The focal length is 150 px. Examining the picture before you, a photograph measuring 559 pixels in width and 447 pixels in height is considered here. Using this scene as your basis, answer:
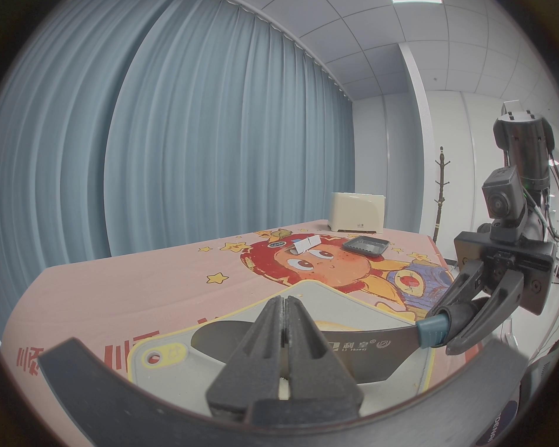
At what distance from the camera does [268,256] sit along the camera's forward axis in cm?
34.8

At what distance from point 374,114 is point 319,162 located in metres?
1.940

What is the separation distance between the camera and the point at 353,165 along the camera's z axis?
8.505 ft

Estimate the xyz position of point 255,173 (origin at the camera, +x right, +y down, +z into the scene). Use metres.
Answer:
(-0.188, -0.399, 1.178)

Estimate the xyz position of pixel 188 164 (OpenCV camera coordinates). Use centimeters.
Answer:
(-54.1, -35.2, 79.4)

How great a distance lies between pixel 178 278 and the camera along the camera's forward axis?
22.7 centimetres

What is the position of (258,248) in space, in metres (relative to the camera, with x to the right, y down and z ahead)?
(-0.056, 0.066, 0.397)

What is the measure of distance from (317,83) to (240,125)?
1.547 m

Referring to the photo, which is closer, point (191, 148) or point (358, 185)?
point (191, 148)

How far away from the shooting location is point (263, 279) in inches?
9.72

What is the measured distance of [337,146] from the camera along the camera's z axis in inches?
81.99

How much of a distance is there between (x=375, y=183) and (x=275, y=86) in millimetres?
2314

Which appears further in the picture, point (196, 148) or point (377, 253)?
point (196, 148)

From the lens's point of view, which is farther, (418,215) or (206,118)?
(418,215)

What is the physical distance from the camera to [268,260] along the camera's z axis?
324 millimetres

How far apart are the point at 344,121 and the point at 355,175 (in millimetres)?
1040

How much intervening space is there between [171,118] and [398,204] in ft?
10.398

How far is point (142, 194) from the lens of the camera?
616 mm

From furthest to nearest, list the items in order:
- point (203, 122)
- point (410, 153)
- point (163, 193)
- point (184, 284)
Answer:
point (410, 153), point (203, 122), point (163, 193), point (184, 284)

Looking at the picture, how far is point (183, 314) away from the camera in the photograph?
149 millimetres

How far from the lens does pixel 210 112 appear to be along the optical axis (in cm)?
82.5

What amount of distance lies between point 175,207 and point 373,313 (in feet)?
3.224

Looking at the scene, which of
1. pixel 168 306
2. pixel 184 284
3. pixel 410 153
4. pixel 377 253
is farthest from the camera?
pixel 410 153
